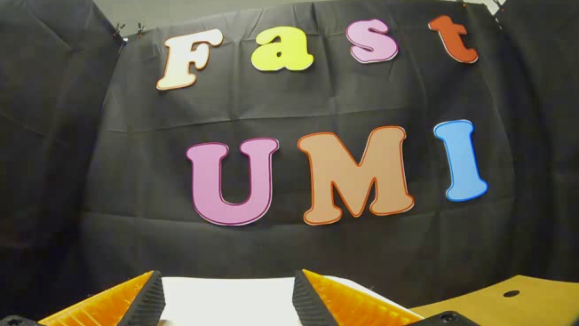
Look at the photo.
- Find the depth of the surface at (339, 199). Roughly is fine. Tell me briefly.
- Relative to the camera, the surface at (339, 199) sits at a depth of 32 inches.
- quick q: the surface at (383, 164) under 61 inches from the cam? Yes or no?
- yes
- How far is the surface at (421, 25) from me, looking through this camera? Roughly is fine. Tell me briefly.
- Looking through the camera, the surface at (421, 25) is about 37 inches away.
